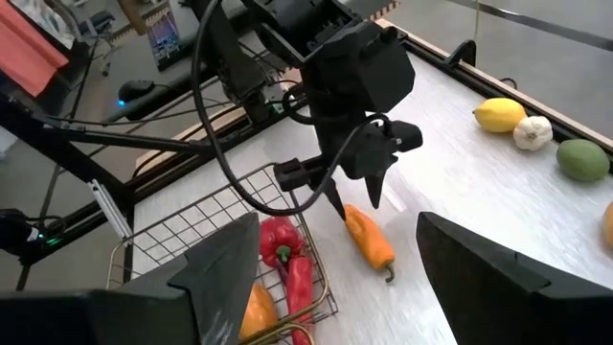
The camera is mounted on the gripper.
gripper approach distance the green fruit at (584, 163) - 27.7 centimetres
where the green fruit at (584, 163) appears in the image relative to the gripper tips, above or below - above
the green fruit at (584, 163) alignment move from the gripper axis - right 33.8 centimetres and down 6.7 centimetres
